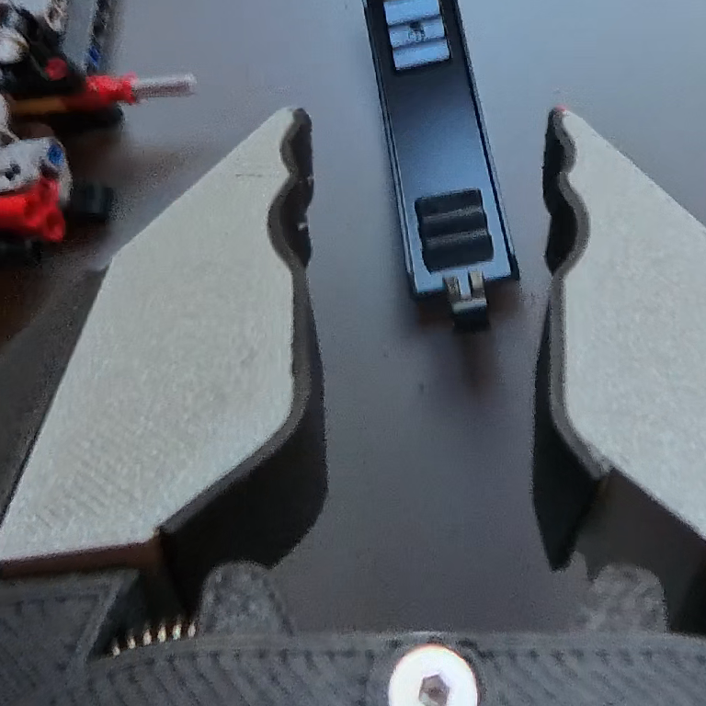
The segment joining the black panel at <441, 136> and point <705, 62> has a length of 66 mm.
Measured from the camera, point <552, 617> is 149 mm away.
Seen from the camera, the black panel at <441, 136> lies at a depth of 167 mm.
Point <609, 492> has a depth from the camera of 71 mm.
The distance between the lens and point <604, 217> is 98 mm.
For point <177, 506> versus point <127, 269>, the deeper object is point <127, 269>.
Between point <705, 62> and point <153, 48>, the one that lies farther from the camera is point <153, 48>.
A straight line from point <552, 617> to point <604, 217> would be 83 mm long.
